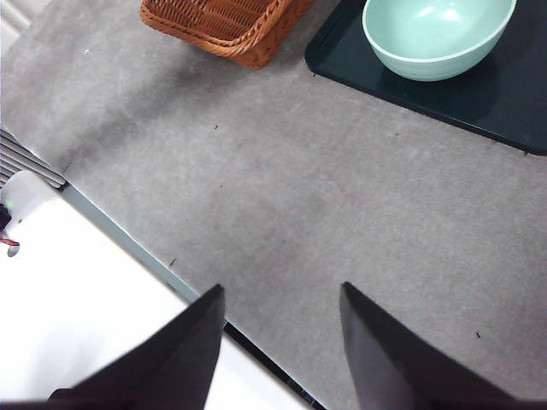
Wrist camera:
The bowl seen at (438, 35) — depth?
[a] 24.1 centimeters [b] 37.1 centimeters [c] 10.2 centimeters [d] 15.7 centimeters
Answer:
b
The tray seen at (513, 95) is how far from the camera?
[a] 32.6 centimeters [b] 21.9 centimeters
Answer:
a
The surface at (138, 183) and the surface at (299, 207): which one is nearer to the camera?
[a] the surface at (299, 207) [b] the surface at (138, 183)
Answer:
a
